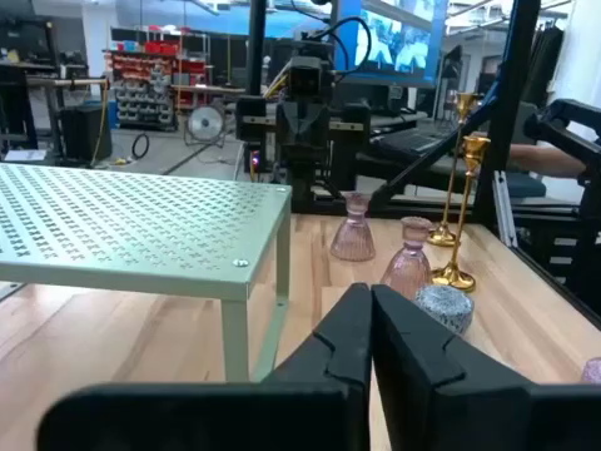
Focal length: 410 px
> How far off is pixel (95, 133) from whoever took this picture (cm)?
Maybe 337.3cm.
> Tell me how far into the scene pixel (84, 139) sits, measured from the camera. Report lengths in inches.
Pixel (84, 139) sits about 131.0in away.
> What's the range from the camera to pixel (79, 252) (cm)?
Roughly 25.5cm from the viewpoint.
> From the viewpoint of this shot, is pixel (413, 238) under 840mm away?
yes
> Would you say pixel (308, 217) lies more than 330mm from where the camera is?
yes
